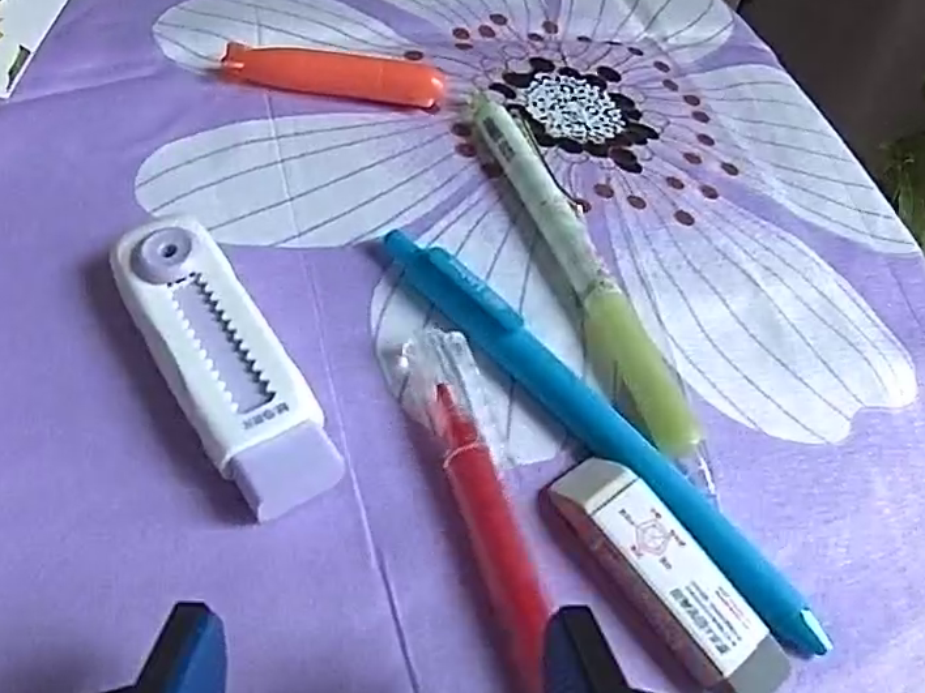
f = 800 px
Operator: If the camera were pointing due north, would the white eraser near (668, 582) be west or east of the orange marker near (335, 77)?
Robot: East
Operator: If the camera wanted to lean toward the white eraser near (668, 582), which way would it lean, right or left?
Robot: Right
Operator: If a person looks straight into the lens, is the red pen near (484, 484) on their right side relative to the white correction tape near (222, 367)?
Robot: No
Operator: Splitting the image down the middle, would the left piece hold less or more of the white correction tape near (222, 367) than the right piece?
Robot: More
